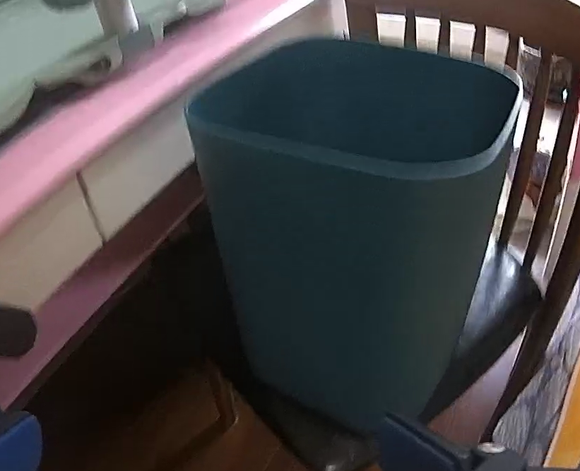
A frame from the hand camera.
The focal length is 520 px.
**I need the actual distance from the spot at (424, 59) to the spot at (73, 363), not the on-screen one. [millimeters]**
~1028 millimeters

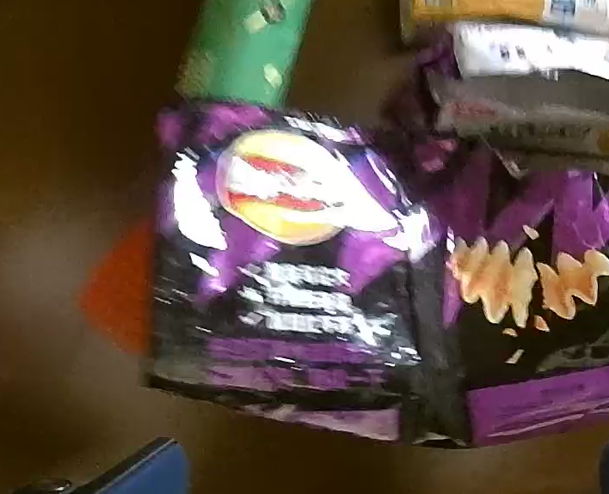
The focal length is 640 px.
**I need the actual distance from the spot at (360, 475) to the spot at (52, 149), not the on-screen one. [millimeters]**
~252 millimeters

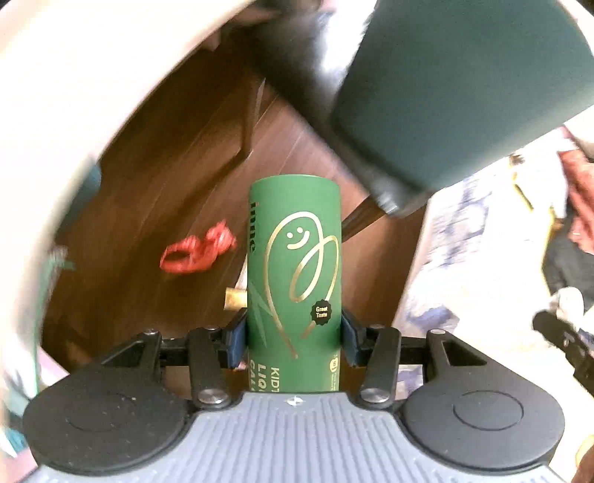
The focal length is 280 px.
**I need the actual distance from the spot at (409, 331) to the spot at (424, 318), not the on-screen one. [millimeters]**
~50 millimeters

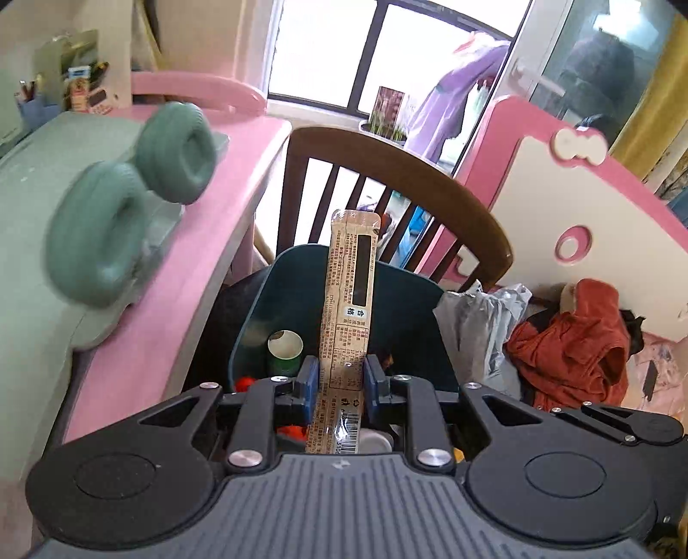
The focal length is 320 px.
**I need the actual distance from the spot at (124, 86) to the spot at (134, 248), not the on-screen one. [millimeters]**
~584 millimeters

